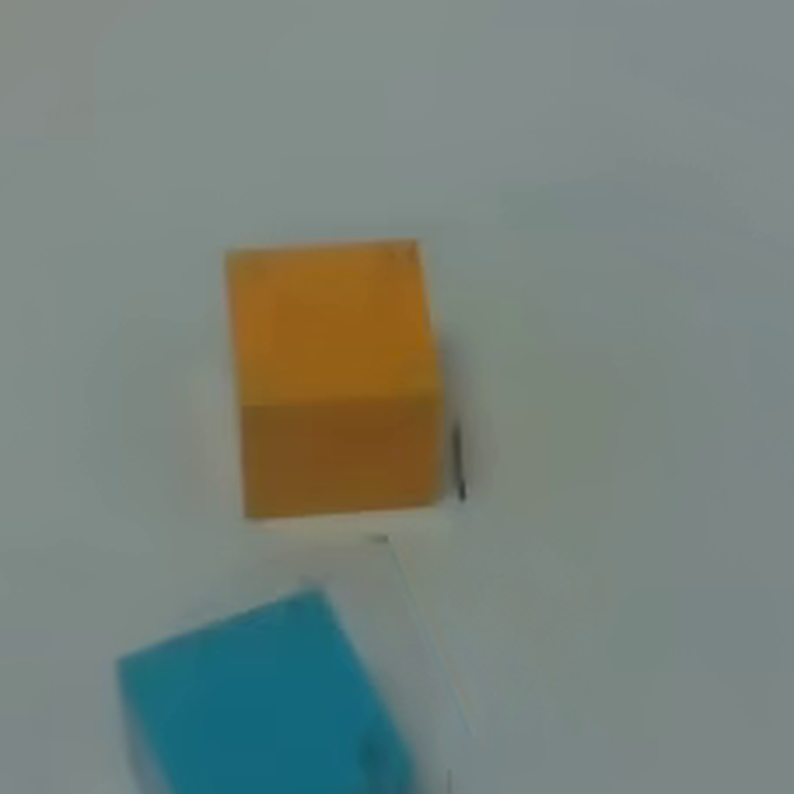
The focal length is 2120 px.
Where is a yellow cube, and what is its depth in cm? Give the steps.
Position in the image: (337, 372)
Endpoints: (327, 247), (349, 509)
Span in pixels = sqrt((349 - 327)**2 + (509 - 247)**2) = 263 px
Real span ~ 5.4 cm
Distance from the camera = focal length * real span / span in pixels = 2120 * 5.4 / 263 = 43.5 cm
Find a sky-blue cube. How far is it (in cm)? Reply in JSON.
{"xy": [267, 750], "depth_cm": 36.7}
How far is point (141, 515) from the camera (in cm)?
44.2
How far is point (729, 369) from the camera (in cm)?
47.4
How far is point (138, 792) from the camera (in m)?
0.401
